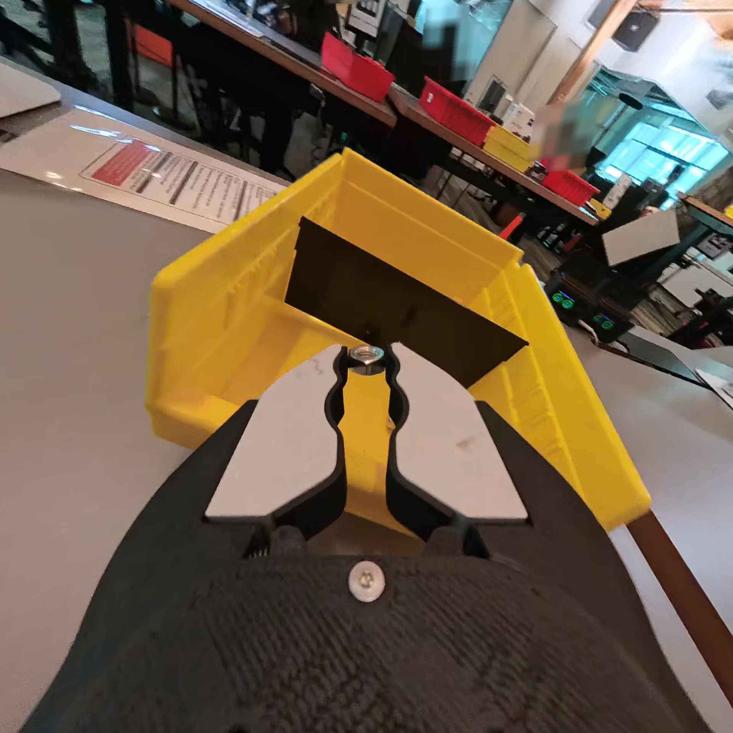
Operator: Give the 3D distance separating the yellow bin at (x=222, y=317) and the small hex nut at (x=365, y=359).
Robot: Just about 7.3 cm.
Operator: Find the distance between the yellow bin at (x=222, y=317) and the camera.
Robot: Roughly 14.6 cm from the viewpoint.
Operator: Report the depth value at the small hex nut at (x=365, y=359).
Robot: The small hex nut at (x=365, y=359) sits about 12.9 cm away.
